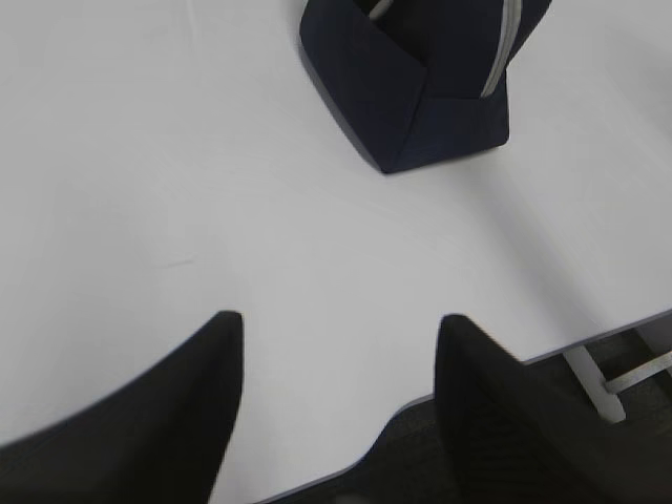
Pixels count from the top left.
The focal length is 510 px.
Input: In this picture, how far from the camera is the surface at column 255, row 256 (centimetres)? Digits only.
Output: 41.4
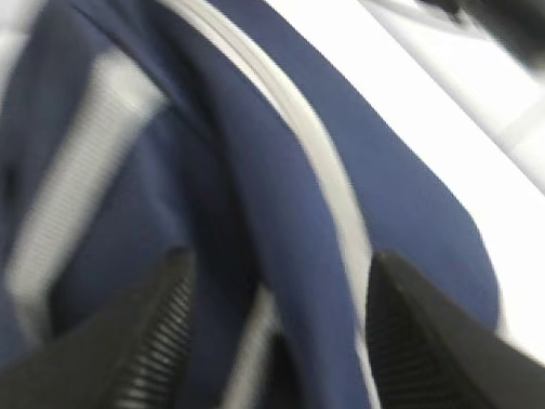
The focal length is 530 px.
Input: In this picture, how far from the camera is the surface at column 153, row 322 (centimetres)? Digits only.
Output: 8.6
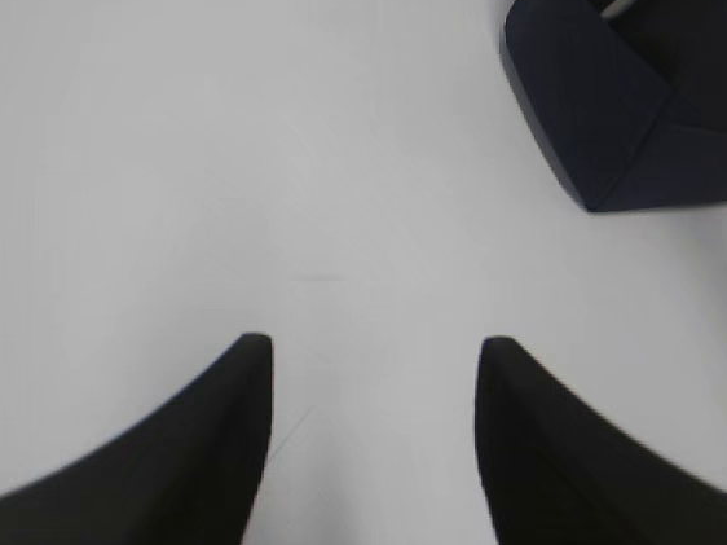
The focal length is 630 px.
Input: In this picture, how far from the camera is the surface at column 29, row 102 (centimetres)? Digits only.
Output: 50.8
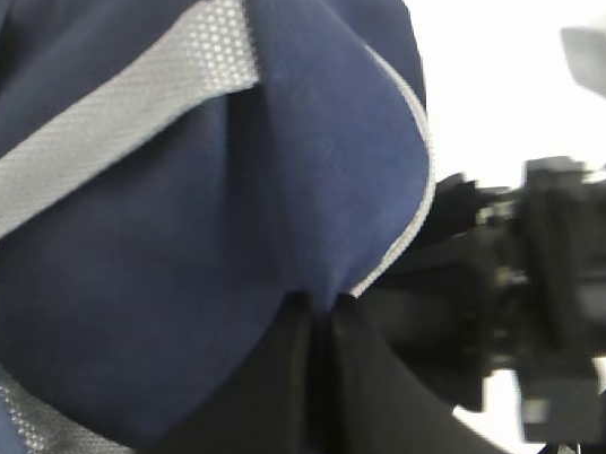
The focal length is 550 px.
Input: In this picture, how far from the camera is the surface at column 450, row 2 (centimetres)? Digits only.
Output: 50.8
